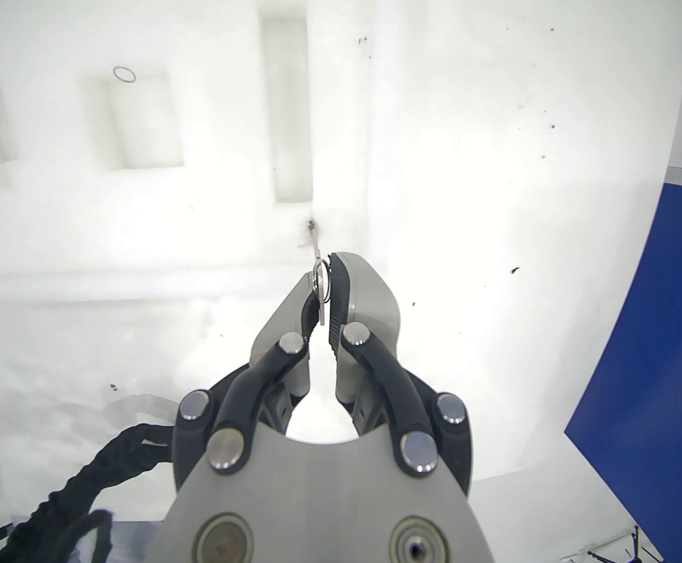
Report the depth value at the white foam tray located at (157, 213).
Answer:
Approximately 176 millimeters.
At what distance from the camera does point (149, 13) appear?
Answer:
Approximately 122 millimeters.
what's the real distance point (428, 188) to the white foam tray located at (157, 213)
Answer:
Approximately 199 millimeters.
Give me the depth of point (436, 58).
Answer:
Approximately 153 millimeters.
